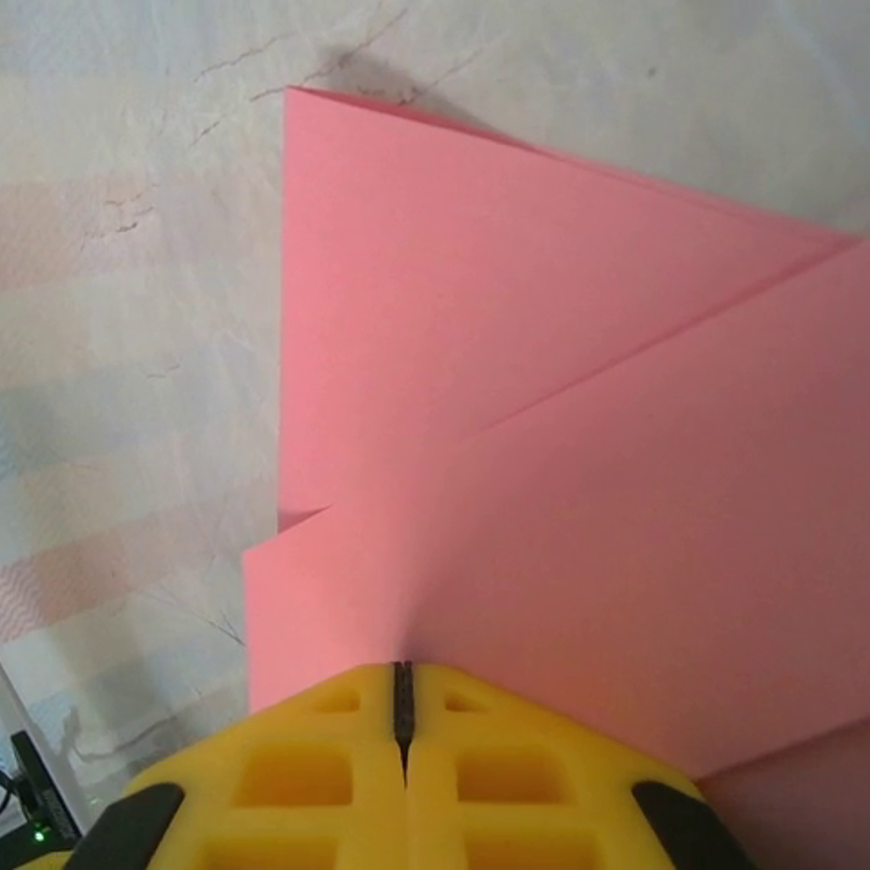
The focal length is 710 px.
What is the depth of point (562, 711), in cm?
7.4
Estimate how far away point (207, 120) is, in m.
0.10
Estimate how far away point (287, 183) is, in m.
0.08
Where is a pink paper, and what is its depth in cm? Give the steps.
Position in the image: (713, 553)
Edge pixels: (588, 378), (750, 759)
Apparent span = √((750 - 588)² + (759 - 378)²) = 414 px
True span ≈ 3.5 cm
Distance from the camera = focal length · true span / apparent span = 710 · 3.5 / 414 = 6.0 cm
